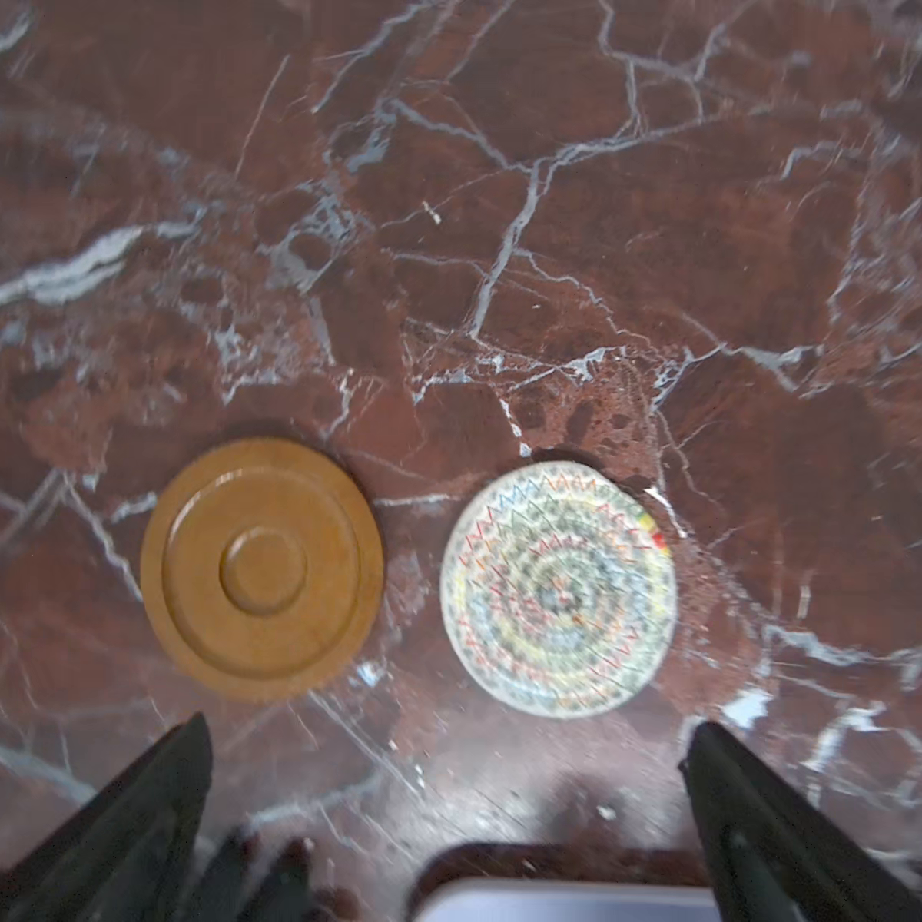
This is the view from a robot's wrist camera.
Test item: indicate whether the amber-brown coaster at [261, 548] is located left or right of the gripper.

left

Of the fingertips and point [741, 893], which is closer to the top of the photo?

the fingertips

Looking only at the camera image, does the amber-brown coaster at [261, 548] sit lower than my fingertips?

no

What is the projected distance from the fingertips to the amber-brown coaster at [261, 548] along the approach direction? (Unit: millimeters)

133

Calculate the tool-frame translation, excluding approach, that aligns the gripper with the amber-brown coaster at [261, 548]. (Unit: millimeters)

left: 82, down: 52

